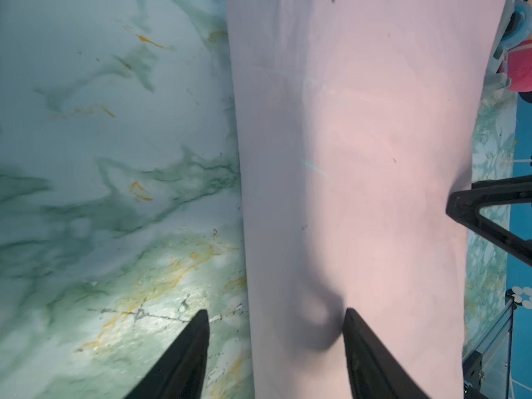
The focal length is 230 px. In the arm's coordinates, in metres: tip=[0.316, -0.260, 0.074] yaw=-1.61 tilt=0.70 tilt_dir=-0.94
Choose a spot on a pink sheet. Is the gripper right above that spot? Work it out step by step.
Pink sheet: at (360, 77)
Spot straight below the gripper: (219, 270)
Gap right in the image ≈ 0.025 m
Gap up in the image ≈ 0.091 m
Image right, in the arm's axes = (cos(yaw), sin(yaw)) = (cos(-1.61), sin(-1.61)) = (-0.039, -0.999)
Image up, in the arm's axes = (-sin(yaw), cos(yaw)) = (0.999, -0.039)
Move = gap right * image right + gap up * image up = 0.025 * (-0.039, -0.999) + 0.091 * (0.999, -0.039) = (0.090, -0.029) m
New position = tip + move = (0.316, -0.260) + (0.090, -0.029) = (0.406, -0.289) m
Length of the move = sqrt(0.090^2 + (-0.029)^2) = 0.095 m
Lined up (within 0.02 m)? 0.095 >= 0.02, so no
